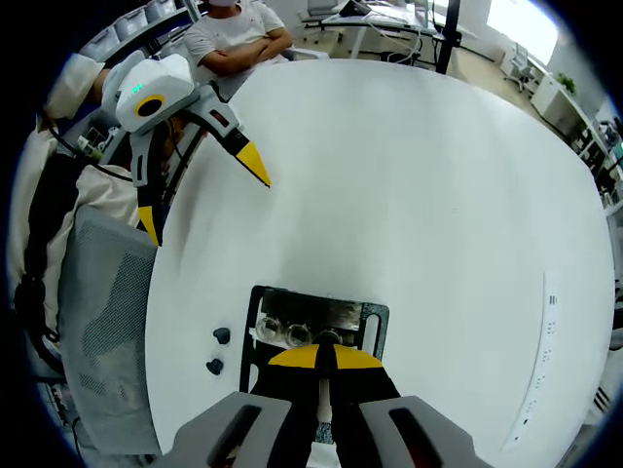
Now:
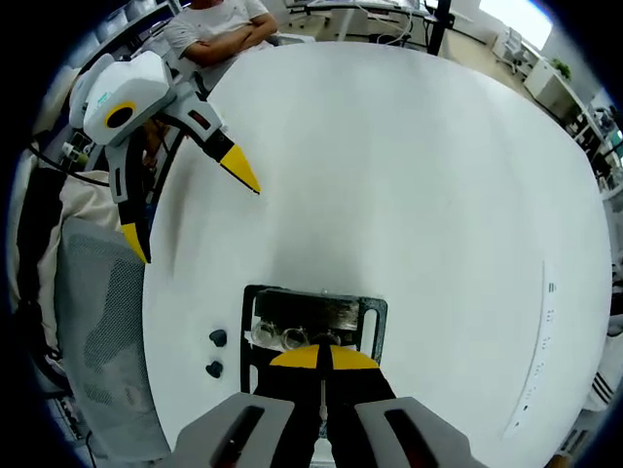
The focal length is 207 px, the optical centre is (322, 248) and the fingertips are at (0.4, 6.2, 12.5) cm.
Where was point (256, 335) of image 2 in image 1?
[261, 331]
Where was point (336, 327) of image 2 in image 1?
[338, 326]
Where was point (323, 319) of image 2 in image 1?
[327, 317]
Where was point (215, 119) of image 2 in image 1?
[233, 119]
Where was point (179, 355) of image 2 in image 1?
[179, 352]
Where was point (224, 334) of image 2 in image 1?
[227, 332]
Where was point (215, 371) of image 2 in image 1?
[215, 368]
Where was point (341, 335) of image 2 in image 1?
[343, 336]
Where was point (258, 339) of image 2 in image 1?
[262, 335]
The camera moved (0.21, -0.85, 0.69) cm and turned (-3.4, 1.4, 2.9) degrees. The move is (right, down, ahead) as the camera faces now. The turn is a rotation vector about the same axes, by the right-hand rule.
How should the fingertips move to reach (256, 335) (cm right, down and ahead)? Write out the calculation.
In image 1: (261, 331)
Lens distortion: too large to triangulate
Estimated depth ~ 14.0 cm
Right of the camera ~ -4.9 cm
Down from the camera ~ 6.6 cm
Offset = (right, down, depth) - fingertips = (-4.9, 6.6, 14.0) - (0.4, 6.2, 12.5) = (-5.3, 0.4, 1.5) cm
Would closing now pinch that exact spot? no
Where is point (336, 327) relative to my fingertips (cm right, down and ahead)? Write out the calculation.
In image 1: (338, 326)
Lens distortion: small
Without the rotation = (338, 326) rotated by (3.4, -1.4, -2.9) degrees = (336, 311)
Parallax in y = 311 - 327 = -16 px
Pixels from centre = 311 - 248 = 63 px
Depth = (focal length * move down - pixels from centre * move ahead) / parallax = (207 * (-0.85) - 63 * 0.69) / (-16) = (-175.95 - 43.47) / (-16) = -219.42 / (-16) = 13.7 cm
Right of the camera ~ 1.0 cm
Down from the camera ~ 5.6 cm
Offset = (right, down, depth) - fingertips = (1.0, 5.6, 13.7) - (0.4, 6.2, 12.5) = (0.6, -0.6, 1.2) cm
Would closing now pinch that exact spot? maybe
